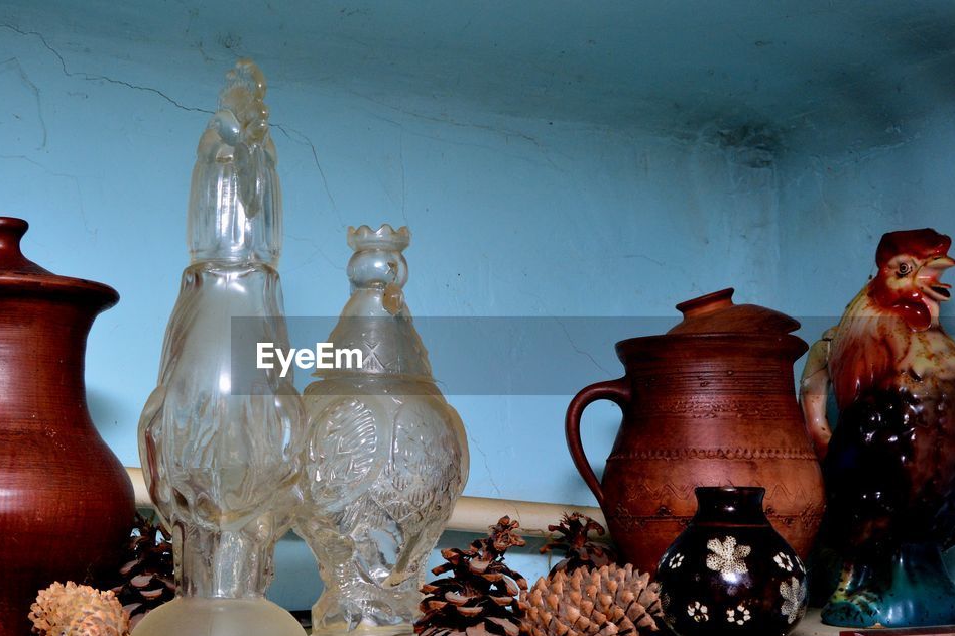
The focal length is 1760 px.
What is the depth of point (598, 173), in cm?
140.9
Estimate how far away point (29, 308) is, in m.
0.961
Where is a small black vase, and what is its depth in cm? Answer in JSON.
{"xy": [731, 576], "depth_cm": 98.6}
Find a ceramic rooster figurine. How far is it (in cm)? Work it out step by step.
Position in the image: (894, 438)
Opposite edges: (890, 624), (903, 234)
Size in pixels = √((903 - 890)² + (624 - 234)²) = 390 px
Physical size ≈ 24.8 cm
Distance from the camera = focal length × physical size / size in pixels = 1760 × 24.8 / 390 = 111.9 cm
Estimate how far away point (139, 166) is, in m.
1.217
